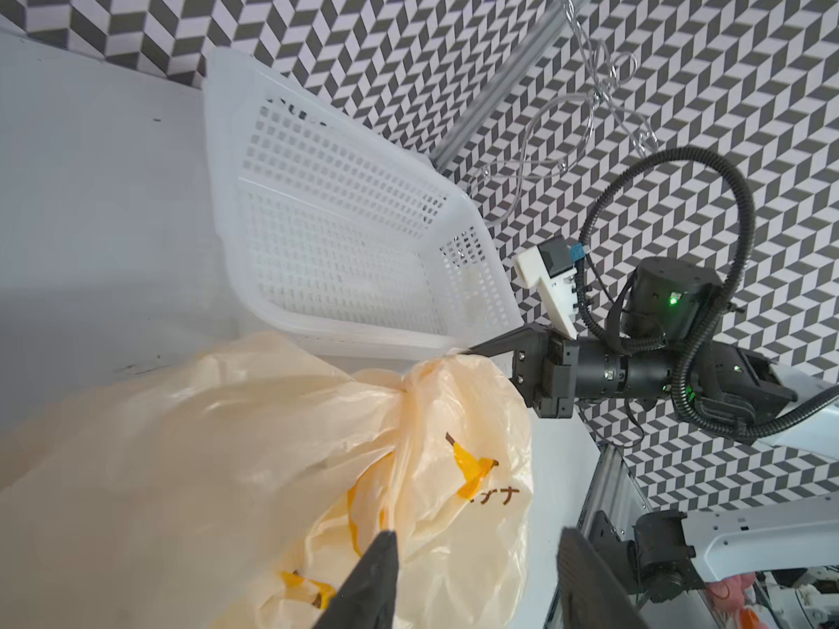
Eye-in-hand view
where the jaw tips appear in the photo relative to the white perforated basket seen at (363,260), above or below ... below
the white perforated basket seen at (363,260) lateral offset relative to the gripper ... 125mm to the left
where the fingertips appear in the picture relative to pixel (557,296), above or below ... below
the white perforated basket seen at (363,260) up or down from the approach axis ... down
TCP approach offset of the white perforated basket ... 417mm
